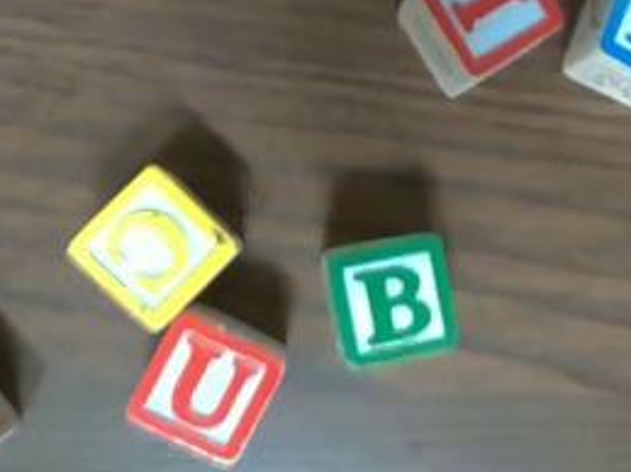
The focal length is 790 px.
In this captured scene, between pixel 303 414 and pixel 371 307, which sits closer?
pixel 371 307

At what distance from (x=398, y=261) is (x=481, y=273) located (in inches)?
1.69

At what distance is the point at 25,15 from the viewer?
22.6cm

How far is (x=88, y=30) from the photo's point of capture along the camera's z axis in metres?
0.23

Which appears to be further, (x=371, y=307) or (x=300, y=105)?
(x=300, y=105)

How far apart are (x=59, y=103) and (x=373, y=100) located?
0.09 metres

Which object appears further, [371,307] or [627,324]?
[627,324]

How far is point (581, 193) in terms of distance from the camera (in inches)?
9.16

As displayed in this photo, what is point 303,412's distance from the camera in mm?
230

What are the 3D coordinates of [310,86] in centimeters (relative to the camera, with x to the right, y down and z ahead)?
(-0.1, -4.3, 22.9)

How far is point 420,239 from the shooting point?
0.20m

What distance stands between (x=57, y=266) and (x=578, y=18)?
16.7 centimetres

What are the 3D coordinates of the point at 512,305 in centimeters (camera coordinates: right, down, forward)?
(5.9, 2.1, 23.2)

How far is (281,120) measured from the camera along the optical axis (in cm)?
22.9

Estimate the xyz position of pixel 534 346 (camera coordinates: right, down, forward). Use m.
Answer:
(0.066, 0.033, 0.232)

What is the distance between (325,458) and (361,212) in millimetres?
72

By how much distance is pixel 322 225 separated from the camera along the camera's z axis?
0.23m

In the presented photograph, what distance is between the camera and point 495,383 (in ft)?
0.76

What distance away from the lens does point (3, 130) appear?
22.7cm

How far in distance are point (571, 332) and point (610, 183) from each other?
0.154 feet

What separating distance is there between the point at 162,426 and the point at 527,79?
0.464 ft
